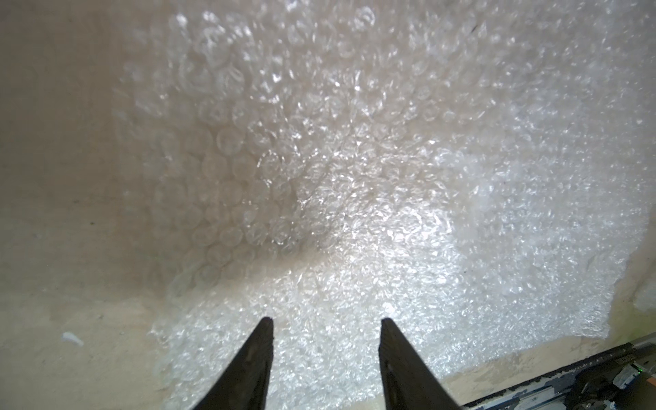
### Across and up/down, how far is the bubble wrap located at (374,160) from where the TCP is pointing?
The move is 2.4 cm right and 5.3 cm up.

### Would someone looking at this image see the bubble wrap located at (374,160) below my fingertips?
No.

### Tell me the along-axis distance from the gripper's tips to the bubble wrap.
Close to 5.2 cm.

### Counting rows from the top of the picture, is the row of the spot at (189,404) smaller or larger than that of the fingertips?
The row number is larger for the spot at (189,404).

